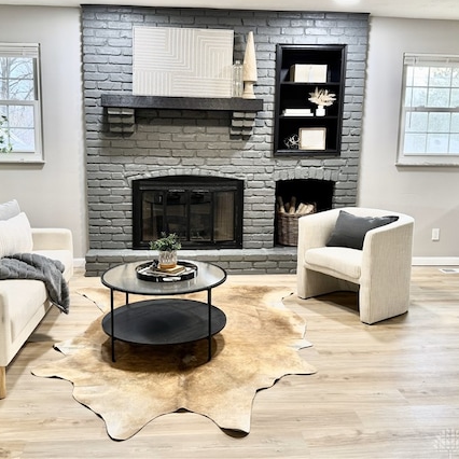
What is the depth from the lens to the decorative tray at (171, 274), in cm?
313.1
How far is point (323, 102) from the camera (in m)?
4.94
